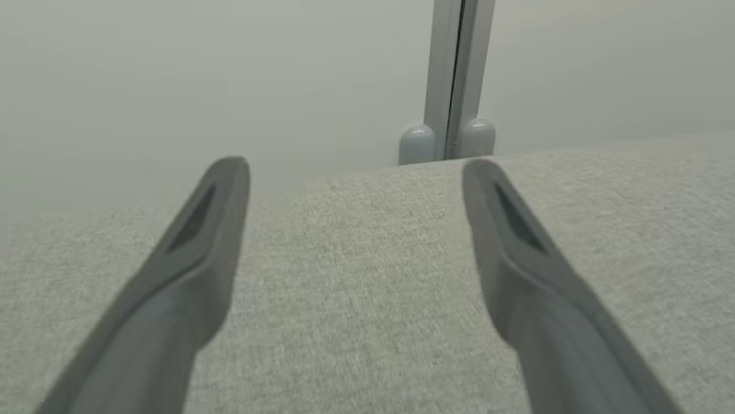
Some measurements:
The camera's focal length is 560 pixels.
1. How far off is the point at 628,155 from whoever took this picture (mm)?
305 mm
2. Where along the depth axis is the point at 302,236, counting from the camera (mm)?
231 mm
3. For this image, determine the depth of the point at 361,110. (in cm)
55 cm
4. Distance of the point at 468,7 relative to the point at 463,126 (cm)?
13 cm
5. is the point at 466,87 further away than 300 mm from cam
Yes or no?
yes
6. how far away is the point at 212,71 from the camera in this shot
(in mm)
495 mm
